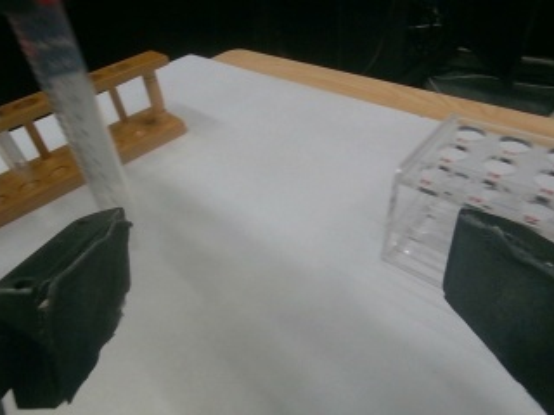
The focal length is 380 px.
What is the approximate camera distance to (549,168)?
0.680 feet

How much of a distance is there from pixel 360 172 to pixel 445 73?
1835 millimetres

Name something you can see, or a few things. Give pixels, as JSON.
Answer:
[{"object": "tube", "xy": [78, 113]}]

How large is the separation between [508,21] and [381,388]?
172.1 centimetres

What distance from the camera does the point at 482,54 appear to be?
5.623 ft

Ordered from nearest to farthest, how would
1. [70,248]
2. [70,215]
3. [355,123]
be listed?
[70,248] < [70,215] < [355,123]

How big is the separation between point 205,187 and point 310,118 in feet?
0.488

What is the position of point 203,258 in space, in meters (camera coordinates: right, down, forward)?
(-0.054, 0.037, 0.271)

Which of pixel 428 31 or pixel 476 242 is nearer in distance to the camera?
pixel 476 242

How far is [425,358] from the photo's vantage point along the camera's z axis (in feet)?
0.674

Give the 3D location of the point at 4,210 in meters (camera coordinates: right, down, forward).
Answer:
(-0.242, 0.002, 0.315)

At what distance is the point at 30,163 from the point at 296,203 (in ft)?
0.907

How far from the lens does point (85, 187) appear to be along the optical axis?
0.351 m

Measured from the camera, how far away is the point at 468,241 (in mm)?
84

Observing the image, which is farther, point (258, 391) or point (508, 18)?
point (508, 18)

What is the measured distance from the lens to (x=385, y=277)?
24.7 centimetres

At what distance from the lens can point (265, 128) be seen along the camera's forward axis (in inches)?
15.88

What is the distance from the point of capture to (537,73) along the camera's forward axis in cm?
179.1
